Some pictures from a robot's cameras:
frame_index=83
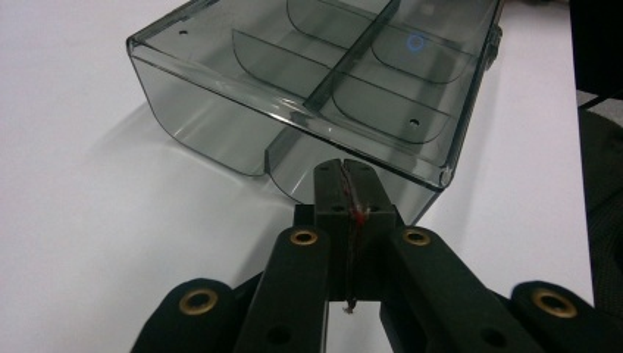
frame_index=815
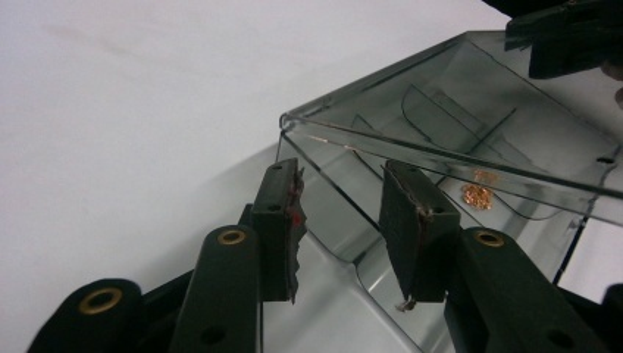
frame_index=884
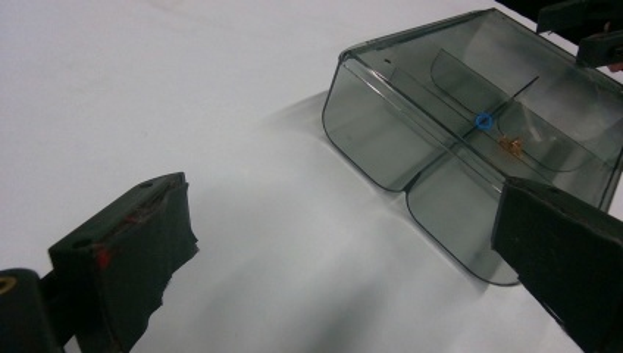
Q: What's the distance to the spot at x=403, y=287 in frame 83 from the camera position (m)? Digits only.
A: 0.063
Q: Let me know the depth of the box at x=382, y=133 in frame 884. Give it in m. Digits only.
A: 0.147
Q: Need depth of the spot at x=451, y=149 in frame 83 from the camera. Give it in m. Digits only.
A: 0.104
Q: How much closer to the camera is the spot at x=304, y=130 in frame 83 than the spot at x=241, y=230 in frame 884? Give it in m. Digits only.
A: 0.030
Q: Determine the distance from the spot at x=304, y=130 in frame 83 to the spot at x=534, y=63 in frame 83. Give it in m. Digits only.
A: 0.217
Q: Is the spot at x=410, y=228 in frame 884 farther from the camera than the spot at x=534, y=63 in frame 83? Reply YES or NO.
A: NO
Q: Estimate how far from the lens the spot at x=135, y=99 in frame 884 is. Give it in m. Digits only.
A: 0.163
